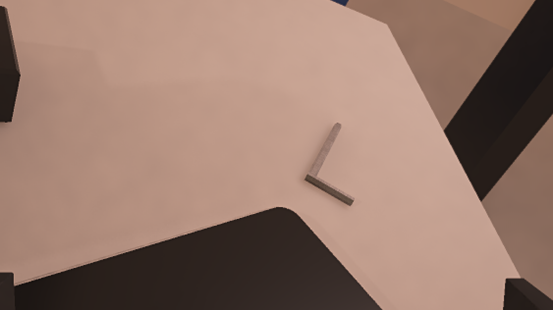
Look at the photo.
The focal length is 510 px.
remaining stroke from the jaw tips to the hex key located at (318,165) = 14.9 cm
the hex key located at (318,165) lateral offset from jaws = 2.7 cm to the right
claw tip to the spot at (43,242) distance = 8.8 cm
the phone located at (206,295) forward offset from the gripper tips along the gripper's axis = 4.8 cm
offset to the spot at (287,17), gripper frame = 1.9 cm to the right, 8.3 cm up and 34.7 cm forward
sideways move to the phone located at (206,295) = 1.8 cm to the left
